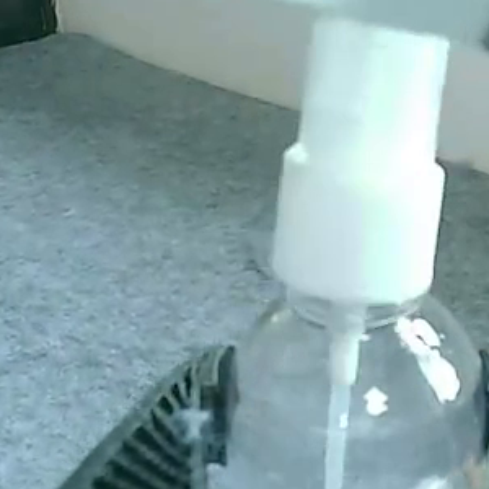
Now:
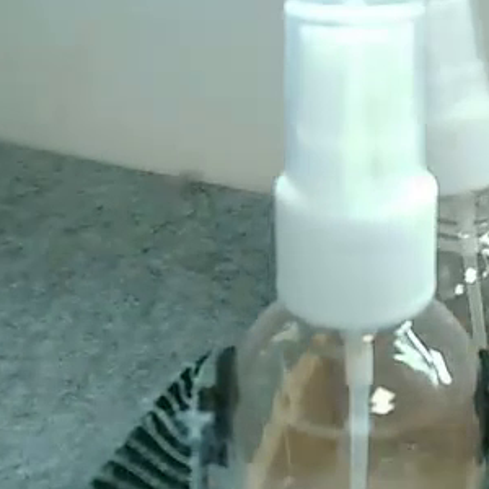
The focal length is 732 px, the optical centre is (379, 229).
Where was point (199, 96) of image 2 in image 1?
[484, 110]
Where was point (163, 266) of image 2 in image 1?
[453, 220]
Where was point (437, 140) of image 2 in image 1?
out of view
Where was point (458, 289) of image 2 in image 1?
out of view
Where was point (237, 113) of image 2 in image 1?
out of view
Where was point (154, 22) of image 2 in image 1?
[464, 55]
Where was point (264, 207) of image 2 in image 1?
out of view
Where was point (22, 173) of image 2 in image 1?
hidden
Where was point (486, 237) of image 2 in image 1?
out of view
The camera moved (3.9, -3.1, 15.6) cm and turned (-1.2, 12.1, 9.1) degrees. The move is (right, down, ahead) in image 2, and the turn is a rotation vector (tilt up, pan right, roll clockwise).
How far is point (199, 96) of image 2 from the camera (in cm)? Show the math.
In image 1: (484, 110)
Lens distortion: small
Corrected for the turn = (484, 110) rotated by (1.2, -12.1, -9.1) degrees = (308, 92)
Disparity in x = 308 - 199 = 109 px
Pixels from centre = 308 - 379 = -71 px
Depth = (focal length × move right - pixels from centre × move ahead) / disparity = (732 × 3.9 - (-71) × 15.6) / 109 = (2854.8 - (-1107.6)) / 109 = 3962.4 / 109 = 36.4 cm
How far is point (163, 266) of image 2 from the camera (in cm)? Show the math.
In image 1: (453, 220)
Lens distortion: small
Corrected for the turn = (453, 220) rotated by (1.2, -12.1, -9.1) degrees = (295, 205)
Disparity in x = 295 - 163 = 132 px
Pixels from centre = 295 - 379 = -84 px
Depth = (focal length × move right - pixels from centre × move ahead) / disparity = (732 × 3.9 - (-84) × 15.6) / 132 = (2854.8 - (-1310.4)) / 132 = 4165.2 / 132 = 31.6 cm
